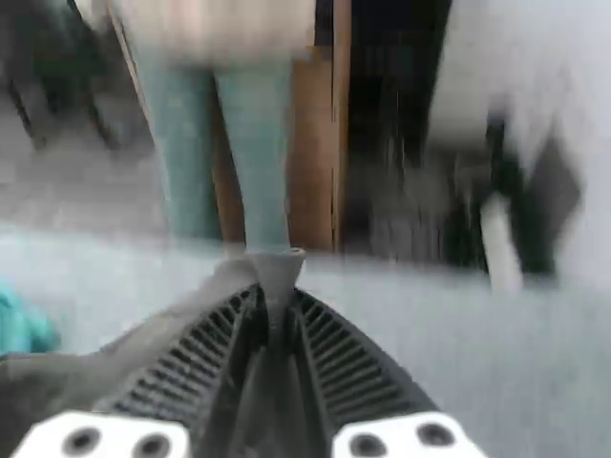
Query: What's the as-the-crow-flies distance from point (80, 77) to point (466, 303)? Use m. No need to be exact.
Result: 1.84m
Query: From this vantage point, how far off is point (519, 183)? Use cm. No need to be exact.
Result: 139cm
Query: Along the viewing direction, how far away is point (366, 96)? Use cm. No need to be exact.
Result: 161cm
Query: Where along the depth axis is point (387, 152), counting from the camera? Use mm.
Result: 1757mm
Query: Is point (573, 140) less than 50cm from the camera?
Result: no
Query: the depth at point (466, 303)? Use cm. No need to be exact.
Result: 43cm
